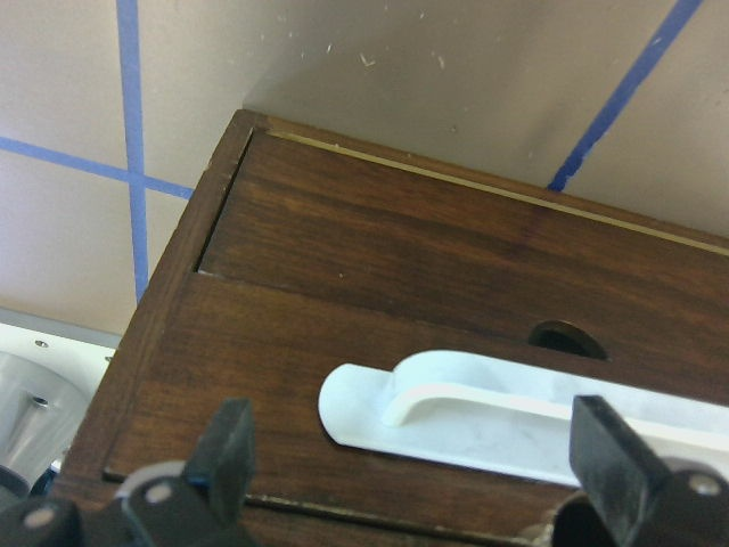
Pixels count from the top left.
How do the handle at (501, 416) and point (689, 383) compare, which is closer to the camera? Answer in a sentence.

Measured from the camera, the closer of the handle at (501, 416) and point (689, 383) is the handle at (501, 416).

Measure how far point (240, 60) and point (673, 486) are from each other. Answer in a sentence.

The distance separating point (240, 60) and point (673, 486) is roughly 9.9 inches.

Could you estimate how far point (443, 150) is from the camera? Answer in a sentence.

From the viewpoint of this photo, point (443, 150) is 11.6 inches away.

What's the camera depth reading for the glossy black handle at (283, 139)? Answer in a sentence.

I can't see the glossy black handle here.

